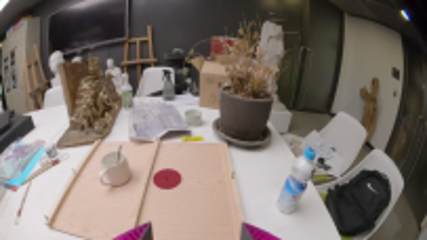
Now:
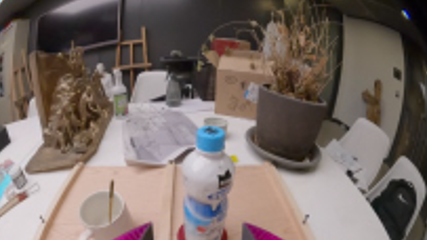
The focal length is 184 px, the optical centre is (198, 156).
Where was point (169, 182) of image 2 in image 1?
[154, 150]
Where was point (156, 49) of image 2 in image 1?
[161, 46]
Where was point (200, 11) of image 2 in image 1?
[202, 10]
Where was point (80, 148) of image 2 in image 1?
[99, 130]
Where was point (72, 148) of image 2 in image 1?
[93, 130]
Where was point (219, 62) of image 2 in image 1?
[202, 66]
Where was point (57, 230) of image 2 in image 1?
[83, 177]
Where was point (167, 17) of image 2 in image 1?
[170, 17]
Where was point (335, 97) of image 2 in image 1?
[334, 93]
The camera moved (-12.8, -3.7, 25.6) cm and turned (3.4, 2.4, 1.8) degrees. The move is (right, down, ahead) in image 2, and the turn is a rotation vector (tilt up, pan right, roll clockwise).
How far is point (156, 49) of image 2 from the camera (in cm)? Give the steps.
Same point in image 1: (161, 46)
Lens distortion: too large to triangulate
Estimated depth ≈ 203.5 cm
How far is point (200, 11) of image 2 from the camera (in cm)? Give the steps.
Same point in image 1: (202, 10)
Lens distortion: too large to triangulate
Estimated depth ≈ 184.5 cm
